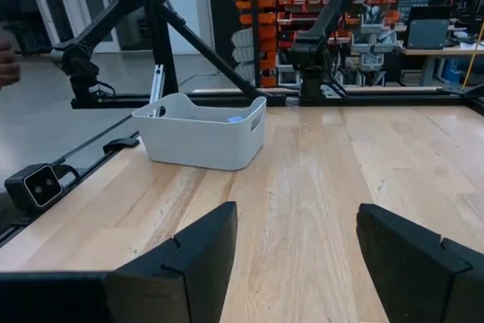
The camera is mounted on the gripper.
Q: How far apart sideways are the gripper tips and the grey tray at column 204, row 138, and in what direction?
A: Maybe 106 mm left.
Q: How far should the end effector advance along its axis to be level with the grey tray at column 204, row 138?
A: The grey tray at column 204, row 138 is 330 mm ahead.
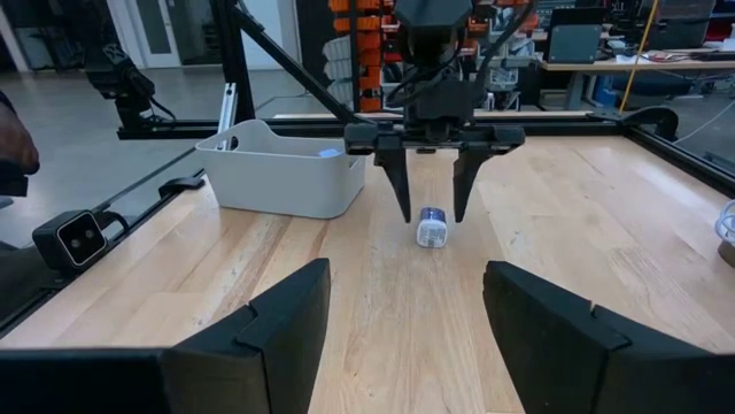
Q: How far apart sideways are the gripper tips and the charger, and in what direction?
A: Maybe 53 mm right.
Q: How far should the end effector advance along its axis to be level with the charger?
A: The charger is 260 mm ahead.
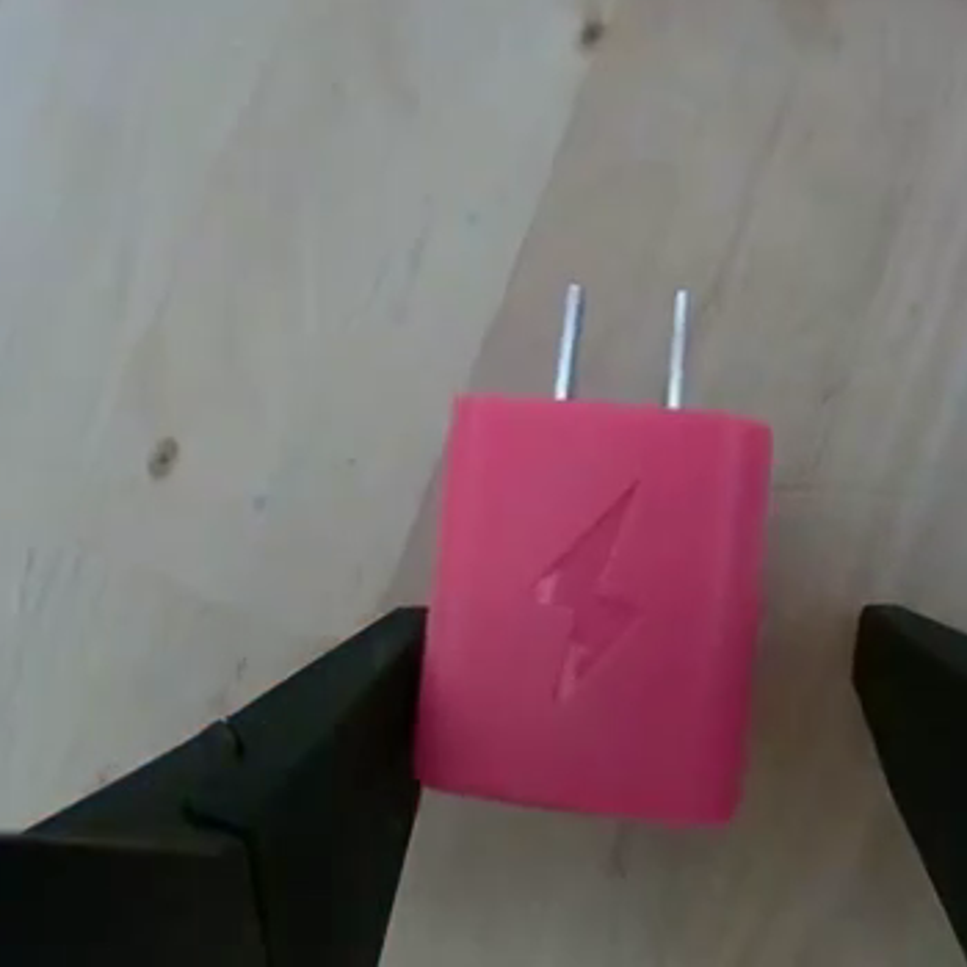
Q: How far apart sideways are the gripper tips and the pink-red plug block at column 595, row 606, and in what direction?
A: Maybe 7 mm left.
